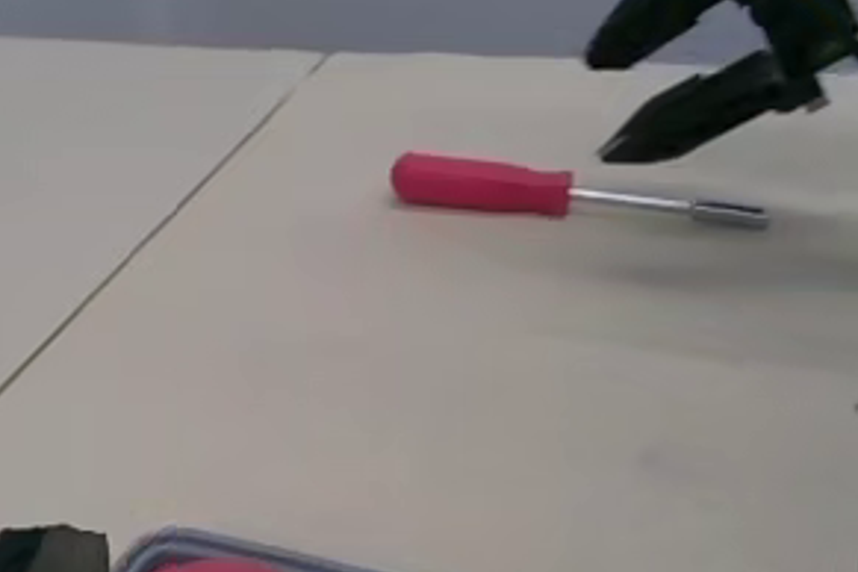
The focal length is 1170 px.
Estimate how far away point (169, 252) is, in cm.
53.1
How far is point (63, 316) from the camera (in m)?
0.491
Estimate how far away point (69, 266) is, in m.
0.525
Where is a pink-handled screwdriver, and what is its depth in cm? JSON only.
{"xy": [455, 184], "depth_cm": 53.4}
